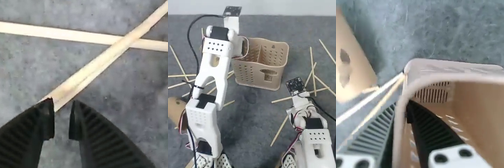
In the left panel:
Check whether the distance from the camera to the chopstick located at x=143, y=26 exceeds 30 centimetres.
no
